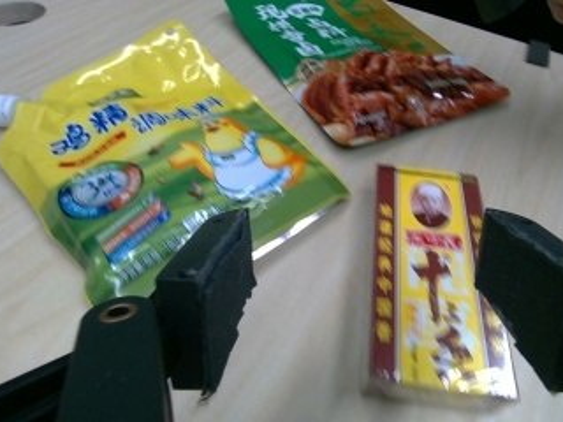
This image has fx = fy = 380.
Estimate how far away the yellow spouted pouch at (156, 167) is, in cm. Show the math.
Real span ≈ 14.7 cm
Endpoints: (52, 236), (258, 101)
Apparent span = sqrt((258 - 52)^2 + (236 - 101)^2) = 246 px
Distance from the camera = focal length * real span / apparent span = 380 * 14.7 / 246 = 22.7 cm
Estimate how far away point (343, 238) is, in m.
0.21
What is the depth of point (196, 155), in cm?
21.4
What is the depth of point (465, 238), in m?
0.19
